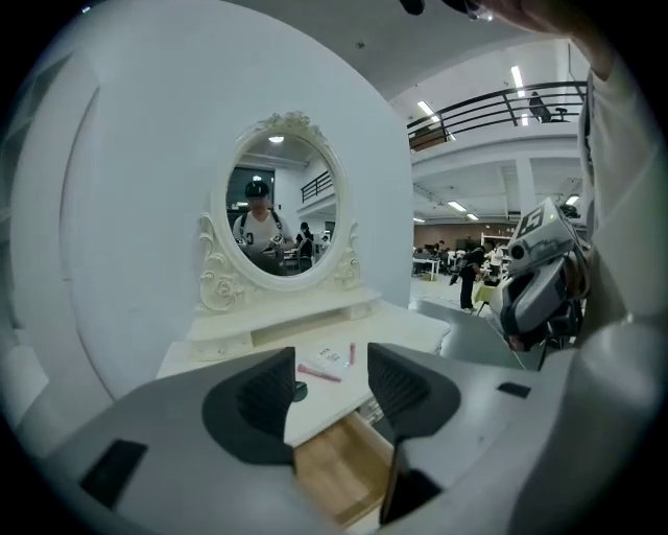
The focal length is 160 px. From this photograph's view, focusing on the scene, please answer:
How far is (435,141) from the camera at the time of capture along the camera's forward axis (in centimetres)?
228.6

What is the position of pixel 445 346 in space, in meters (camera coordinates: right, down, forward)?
(1.318, 0.907, 1.502)

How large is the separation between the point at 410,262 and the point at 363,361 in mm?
910

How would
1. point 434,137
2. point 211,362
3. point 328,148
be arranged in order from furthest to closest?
point 434,137 > point 328,148 > point 211,362

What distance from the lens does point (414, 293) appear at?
3.791m

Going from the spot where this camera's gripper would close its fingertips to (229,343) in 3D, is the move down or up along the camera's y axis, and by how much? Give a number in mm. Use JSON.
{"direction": "down", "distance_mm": 155}

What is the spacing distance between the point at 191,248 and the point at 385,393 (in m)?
0.586

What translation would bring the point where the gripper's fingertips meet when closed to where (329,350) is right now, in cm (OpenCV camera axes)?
(-1.7, 19.0, 32.8)

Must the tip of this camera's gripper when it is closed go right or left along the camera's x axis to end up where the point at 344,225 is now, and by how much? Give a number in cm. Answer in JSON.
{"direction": "right", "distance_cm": 4.9}

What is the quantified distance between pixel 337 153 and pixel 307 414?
0.895m

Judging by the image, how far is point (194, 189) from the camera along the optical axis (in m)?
0.374

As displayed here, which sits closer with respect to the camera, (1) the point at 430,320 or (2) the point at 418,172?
(1) the point at 430,320

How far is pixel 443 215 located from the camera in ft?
15.205

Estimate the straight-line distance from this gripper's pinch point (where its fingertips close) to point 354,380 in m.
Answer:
0.310

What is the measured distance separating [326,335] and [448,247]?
20.320 feet

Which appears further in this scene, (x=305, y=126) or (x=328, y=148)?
(x=328, y=148)

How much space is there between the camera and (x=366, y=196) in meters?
0.756

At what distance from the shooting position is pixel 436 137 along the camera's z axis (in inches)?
87.89

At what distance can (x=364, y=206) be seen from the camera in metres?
0.754

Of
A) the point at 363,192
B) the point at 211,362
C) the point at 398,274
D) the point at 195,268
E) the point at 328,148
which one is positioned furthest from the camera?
the point at 398,274

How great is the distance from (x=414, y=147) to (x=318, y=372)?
415.1cm

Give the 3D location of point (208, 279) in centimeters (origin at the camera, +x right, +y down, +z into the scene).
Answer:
(-39.3, 3.3, 42.3)

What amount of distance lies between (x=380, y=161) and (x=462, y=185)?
406.8 centimetres

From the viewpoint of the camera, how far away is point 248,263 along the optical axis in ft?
1.598

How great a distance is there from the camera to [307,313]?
0.514m

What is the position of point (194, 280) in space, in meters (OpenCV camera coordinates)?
(-0.442, 0.037, 0.410)

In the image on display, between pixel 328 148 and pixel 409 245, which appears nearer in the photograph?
pixel 328 148
